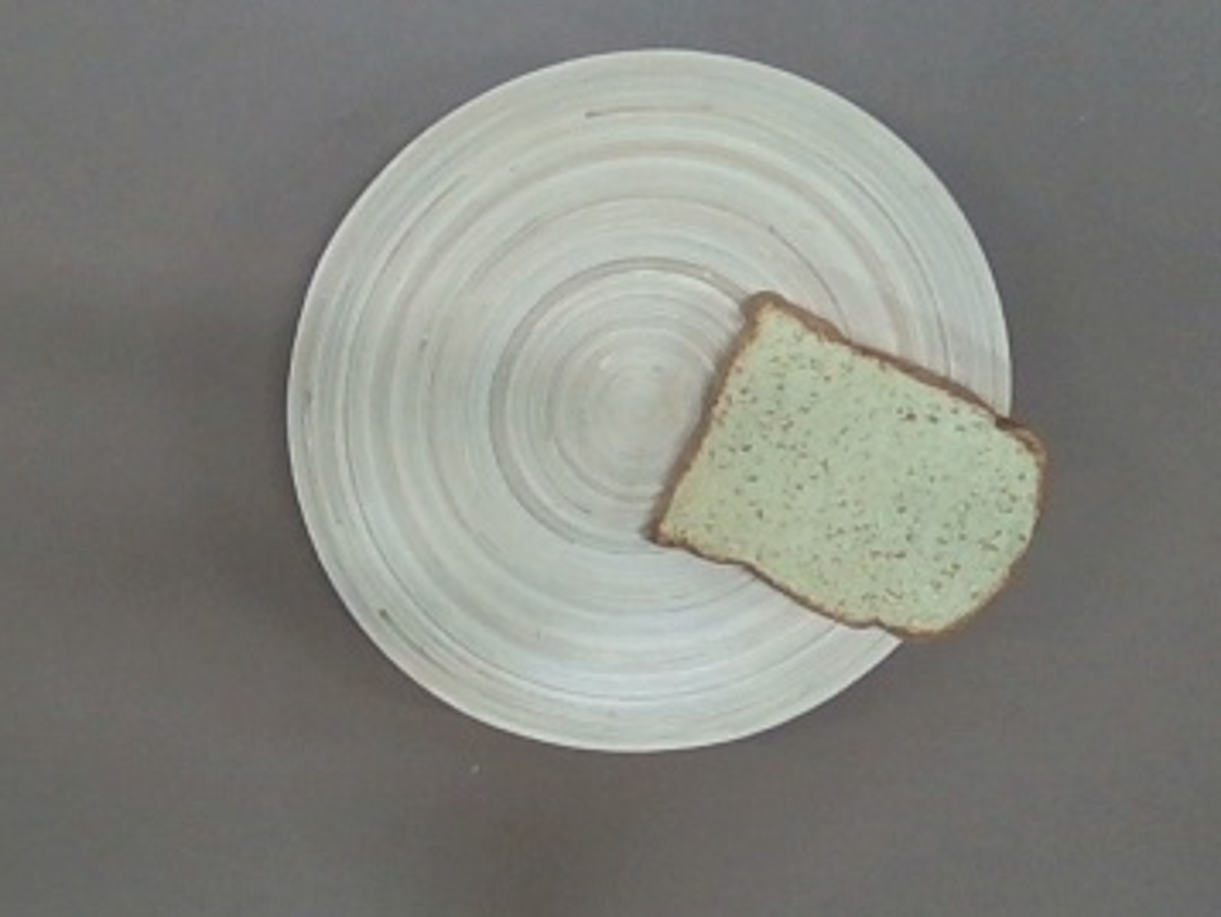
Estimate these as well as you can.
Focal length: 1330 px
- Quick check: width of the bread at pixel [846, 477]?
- About 139 mm.
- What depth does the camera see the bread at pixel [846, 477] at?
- About 546 mm.
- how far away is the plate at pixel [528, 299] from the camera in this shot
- About 555 mm.
